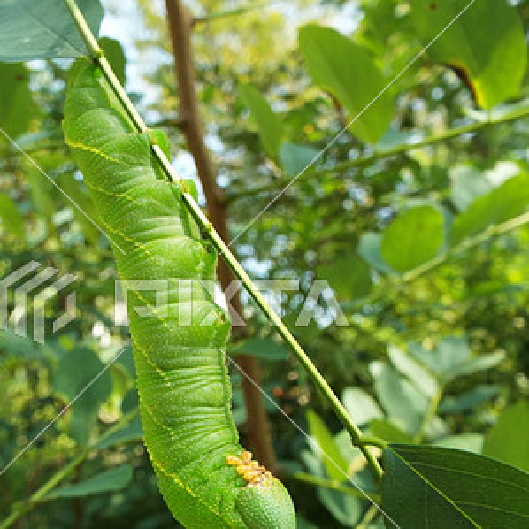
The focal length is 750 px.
- Depth reading at the pointed leaf at pixel <349, 80>? Measure in centimetres.
- That's 21.9 centimetres.
